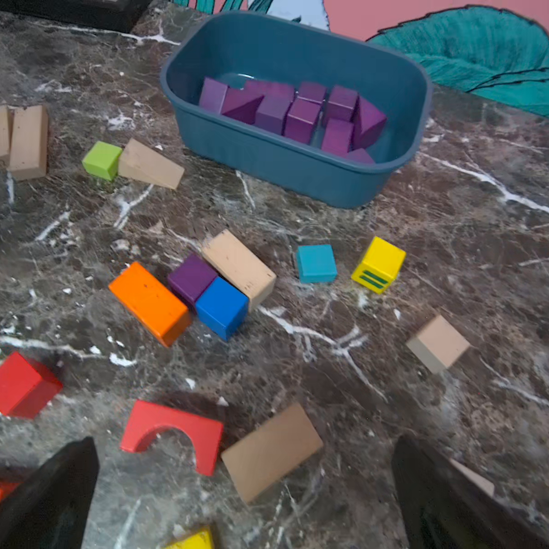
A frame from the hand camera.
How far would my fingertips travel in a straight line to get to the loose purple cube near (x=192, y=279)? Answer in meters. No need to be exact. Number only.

0.16

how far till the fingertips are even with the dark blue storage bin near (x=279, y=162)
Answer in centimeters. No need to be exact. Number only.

24

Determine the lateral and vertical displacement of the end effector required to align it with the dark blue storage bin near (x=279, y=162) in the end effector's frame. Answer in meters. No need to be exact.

0.03 to the right; 0.05 up

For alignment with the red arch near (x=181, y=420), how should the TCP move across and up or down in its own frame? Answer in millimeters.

39 to the left; 75 down

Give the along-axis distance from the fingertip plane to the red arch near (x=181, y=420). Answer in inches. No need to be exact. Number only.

3

